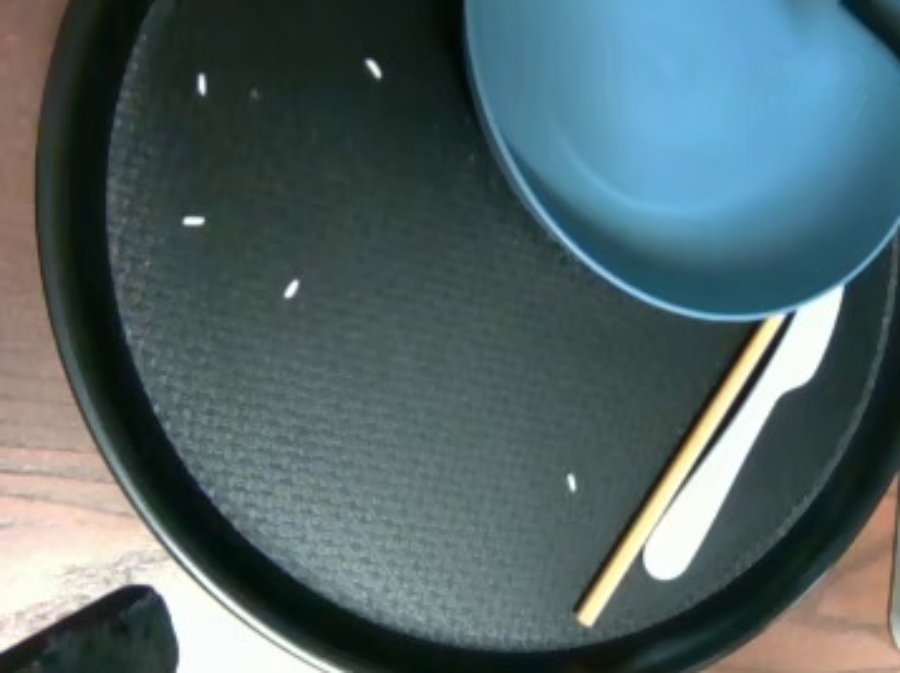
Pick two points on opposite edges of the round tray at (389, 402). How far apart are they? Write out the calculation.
Real size: about 34.1 cm
Opposite edges: (53, 58), (833, 560)
Apparent size = sqrt((833 - 53)^2 + (560 - 58)^2) = 928 px
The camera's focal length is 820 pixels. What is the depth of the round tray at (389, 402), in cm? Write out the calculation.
Depth = focal length * real size / apparent size = 820 * 34.1 / 928 = 30.1 cm
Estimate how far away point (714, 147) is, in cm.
34.1
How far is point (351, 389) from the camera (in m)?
0.284
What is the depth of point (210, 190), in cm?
26.3
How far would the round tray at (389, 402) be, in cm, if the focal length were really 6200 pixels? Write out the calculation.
Depth = focal length * real size / apparent size = 6200 * 34.1 / 928 = 227.8 cm
